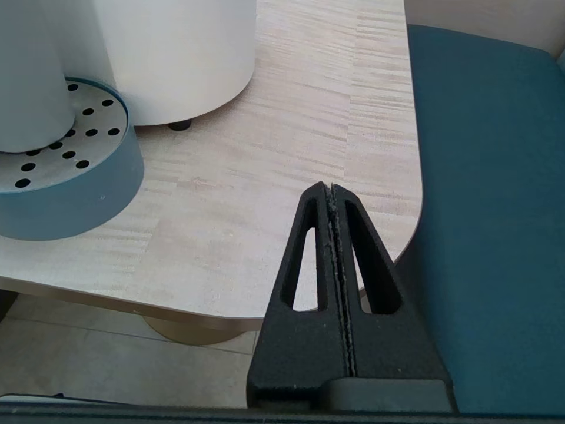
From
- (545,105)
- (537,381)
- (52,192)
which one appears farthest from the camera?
(545,105)

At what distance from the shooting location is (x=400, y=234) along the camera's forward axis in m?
0.28

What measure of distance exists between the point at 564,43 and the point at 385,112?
1045 millimetres

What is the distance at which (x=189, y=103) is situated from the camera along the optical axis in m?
0.32

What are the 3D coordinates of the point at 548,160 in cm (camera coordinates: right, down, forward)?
(51.5, -10.0, 71.5)

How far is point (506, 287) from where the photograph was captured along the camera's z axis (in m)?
0.55

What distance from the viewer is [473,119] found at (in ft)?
2.59

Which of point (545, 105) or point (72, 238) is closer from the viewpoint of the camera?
point (72, 238)

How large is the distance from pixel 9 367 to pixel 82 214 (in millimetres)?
933

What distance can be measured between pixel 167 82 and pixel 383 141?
7.43 inches

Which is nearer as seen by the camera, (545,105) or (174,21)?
(174,21)

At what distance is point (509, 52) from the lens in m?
0.96

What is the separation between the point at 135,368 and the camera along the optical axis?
0.92 metres

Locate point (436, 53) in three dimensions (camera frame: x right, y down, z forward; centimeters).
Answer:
(38.9, -40.0, 94.7)

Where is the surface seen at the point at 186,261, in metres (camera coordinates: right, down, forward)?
(-0.064, 0.033, 0.257)

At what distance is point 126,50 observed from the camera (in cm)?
26.7

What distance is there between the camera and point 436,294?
1.796 ft

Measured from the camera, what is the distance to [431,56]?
3.080 ft

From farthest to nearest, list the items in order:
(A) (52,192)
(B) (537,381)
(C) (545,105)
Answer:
(C) (545,105) → (B) (537,381) → (A) (52,192)

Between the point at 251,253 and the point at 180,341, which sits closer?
the point at 251,253

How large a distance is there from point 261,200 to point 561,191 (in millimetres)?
643

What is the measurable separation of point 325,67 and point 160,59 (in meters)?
0.20

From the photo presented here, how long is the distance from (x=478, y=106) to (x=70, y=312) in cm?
112.0
